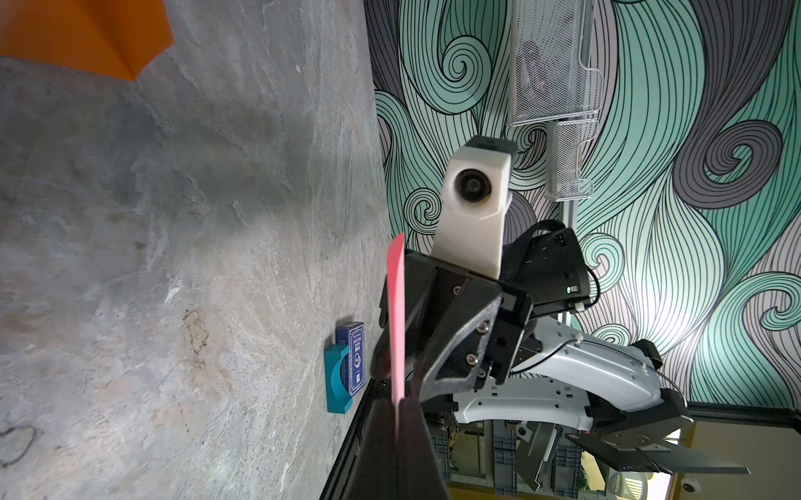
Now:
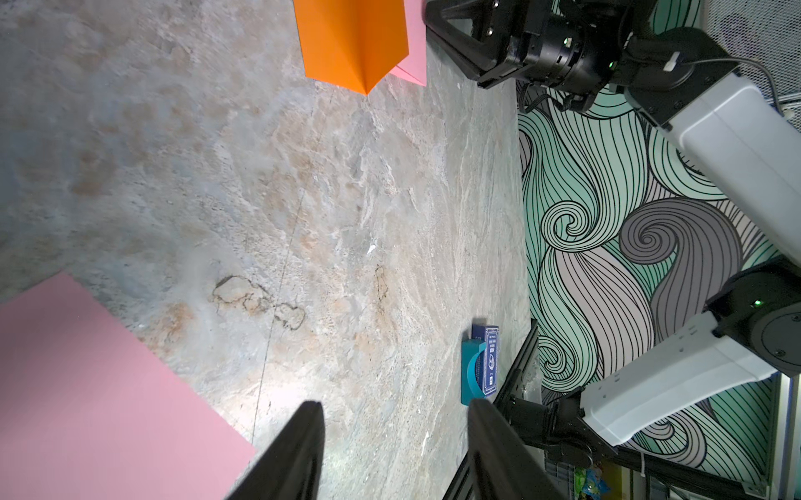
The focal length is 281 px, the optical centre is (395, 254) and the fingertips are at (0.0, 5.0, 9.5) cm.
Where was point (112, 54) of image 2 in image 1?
out of view
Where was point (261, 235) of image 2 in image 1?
out of view
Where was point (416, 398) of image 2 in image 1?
[267, 437]
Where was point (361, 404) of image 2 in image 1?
[177, 490]
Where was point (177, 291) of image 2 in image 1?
out of view
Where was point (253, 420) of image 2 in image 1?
out of view
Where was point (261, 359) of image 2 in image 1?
out of view
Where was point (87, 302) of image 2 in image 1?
out of view
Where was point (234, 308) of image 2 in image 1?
out of view
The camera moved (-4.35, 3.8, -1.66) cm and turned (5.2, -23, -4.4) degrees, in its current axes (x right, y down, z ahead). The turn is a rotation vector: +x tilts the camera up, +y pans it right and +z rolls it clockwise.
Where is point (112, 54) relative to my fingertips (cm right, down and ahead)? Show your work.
Match in image 1: out of view, so can't triangulate
Depth ≈ 11.5 cm
Right of the camera ≈ -11.6 cm
Down from the camera ≈ -7.7 cm
Offset = (right, down, depth) - fingertips = (-11.6, -7.7, 11.5) - (0.0, 5.0, 9.5) = (-11.6, -12.7, 2.0) cm
Between the fingers? no
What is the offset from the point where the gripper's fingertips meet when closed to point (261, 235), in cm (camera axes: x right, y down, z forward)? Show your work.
Match in image 1: out of view, so can't triangulate
Depth ≈ 16.2 cm
Right of the camera = (x - centre x) * depth / focal length = (261 - 395) * 16.2 / 281 = -7.7 cm
Down from the camera = (y - centre y) * depth / focal length = (235 - 254) * 16.2 / 281 = -1.1 cm
Offset = (right, down, depth) - fingertips = (-7.7, -1.1, 16.2) - (0.0, 5.0, 9.5) = (-7.7, -6.1, 6.7) cm
Between the fingers? no
